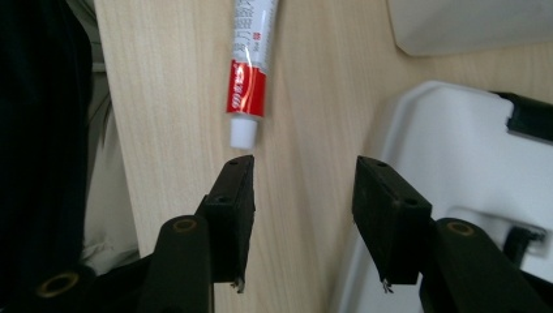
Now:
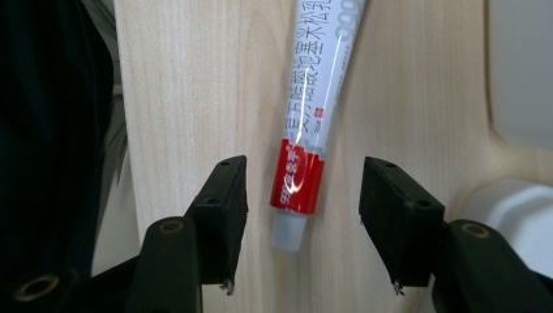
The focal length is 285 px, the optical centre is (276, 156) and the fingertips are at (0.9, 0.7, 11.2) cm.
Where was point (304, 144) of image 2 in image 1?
[247, 60]
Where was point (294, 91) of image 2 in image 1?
[236, 23]
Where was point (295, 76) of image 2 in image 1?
[236, 12]
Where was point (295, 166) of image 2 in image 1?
[242, 78]
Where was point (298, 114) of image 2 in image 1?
[240, 39]
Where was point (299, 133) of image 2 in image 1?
[242, 54]
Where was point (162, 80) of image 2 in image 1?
[133, 29]
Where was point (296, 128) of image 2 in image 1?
[240, 50]
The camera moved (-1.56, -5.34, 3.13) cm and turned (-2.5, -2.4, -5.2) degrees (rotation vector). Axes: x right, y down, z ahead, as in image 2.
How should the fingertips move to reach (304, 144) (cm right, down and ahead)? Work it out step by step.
Same point in image 1: (247, 60)
Lens distortion: small
Corrected for the turn = (247, 60) rotated by (2.5, 2.4, 5.2) degrees = (268, 45)
Disparity in y = 45 − 144 = -99 px
Pixels from centre = 45 − 156 = -111 px
Depth = (focal length × move down − pixels from centre × move ahead) / disparity = (285 × (-5.34) − (-111) × 3.13) / (-99) = (-1521.9 − (-347.43)) / (-99) = -1174.47 / (-99) = 11.9 cm
Right of the camera = (x − centre x) × depth / focal length = (304 − 276) × 11.9 / 285 = 1.2 cm
Down from the camera = (y − centre y) × depth / focal length = (144 − 156) × 11.9 / 285 = -0.5 cm
From the fingertips = (right, down, depth) − fingertips = (1.2, -0.5, 11.9) − (0.9, 0.7, 11.2) = (0.3, -1.2, 0.7) cm
Would closing now pinch that exact spot? maybe
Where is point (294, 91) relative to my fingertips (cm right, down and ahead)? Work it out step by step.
Same point in image 1: (236, 23)
Lens distortion: small
Corrected for the turn = (236, 23) rotated by (2.5, 2.4, 5.2) degrees = (260, 6)
Disparity in y = 6 − 91 = -85 px
Pixels from centre = 6 − 156 = -150 px
Depth = (focal length × move down − pixels from centre × move ahead) / disparity = (285 × (-5.34) − (-150) × 3.13) / (-85) = (-1521.9 − (-469.5)) / (-85) = -1052.4 / (-85) = 12.4 cm
Right of the camera = (x − centre x) × depth / focal length = (294 − 276) × 12.4 / 285 = 0.8 cm
Down from the camera = (y − centre y) × depth / focal length = (91 − 156) × 12.4 / 285 = -2.8 cm
From the fingertips = (right, down, depth) − fingertips = (0.8, -2.8, 12.4) − (0.9, 0.7, 11.2) = (-0.1, -3.5, 1.2) cm
Would closing now pinch that exact spot? no
